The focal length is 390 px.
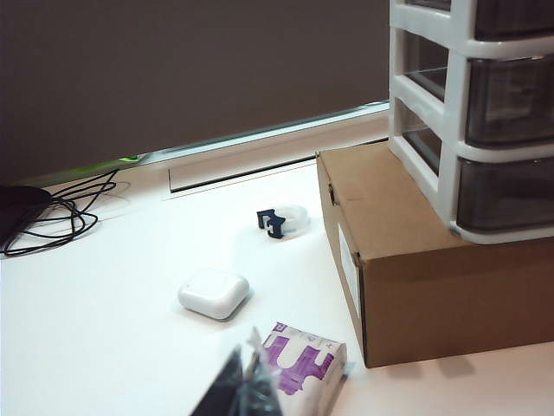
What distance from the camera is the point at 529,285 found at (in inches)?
9.51

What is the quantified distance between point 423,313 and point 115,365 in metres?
0.223

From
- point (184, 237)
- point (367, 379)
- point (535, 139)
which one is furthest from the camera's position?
point (184, 237)

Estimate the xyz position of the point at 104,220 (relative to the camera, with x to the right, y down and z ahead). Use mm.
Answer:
(-226, 14, 494)

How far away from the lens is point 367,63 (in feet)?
2.181

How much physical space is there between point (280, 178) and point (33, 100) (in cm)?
38.7

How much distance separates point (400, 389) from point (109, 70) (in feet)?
1.869

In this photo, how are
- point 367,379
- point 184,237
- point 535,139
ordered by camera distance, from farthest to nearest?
1. point 184,237
2. point 367,379
3. point 535,139

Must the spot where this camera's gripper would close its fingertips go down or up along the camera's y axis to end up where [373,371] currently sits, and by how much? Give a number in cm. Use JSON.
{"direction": "down", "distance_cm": 6.9}

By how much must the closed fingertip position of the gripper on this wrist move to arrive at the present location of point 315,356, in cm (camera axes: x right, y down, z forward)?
(2.8, 5.1, 14.4)

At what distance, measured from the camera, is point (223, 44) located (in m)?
0.602

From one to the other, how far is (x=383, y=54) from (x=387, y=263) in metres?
0.540

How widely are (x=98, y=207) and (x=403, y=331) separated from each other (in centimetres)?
43.7

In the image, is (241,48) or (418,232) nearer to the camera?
(418,232)

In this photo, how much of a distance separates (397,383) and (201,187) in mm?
371

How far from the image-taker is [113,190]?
57.1 centimetres

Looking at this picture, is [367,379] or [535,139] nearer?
[535,139]

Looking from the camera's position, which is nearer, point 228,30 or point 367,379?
point 367,379

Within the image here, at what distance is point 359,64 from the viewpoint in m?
0.663

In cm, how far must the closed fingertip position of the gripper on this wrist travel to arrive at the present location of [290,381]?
14.6

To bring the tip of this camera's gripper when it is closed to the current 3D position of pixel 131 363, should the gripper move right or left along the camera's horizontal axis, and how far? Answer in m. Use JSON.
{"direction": "left", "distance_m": 0.105}

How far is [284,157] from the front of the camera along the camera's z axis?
0.592 metres

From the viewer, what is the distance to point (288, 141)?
0.644 meters

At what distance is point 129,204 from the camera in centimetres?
52.4

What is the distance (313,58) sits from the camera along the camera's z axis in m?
0.641

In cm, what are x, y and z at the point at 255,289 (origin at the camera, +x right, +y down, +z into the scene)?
(-2.5, 7.1, 34.3)

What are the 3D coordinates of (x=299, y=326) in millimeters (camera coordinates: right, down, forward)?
(12, 90, 302)
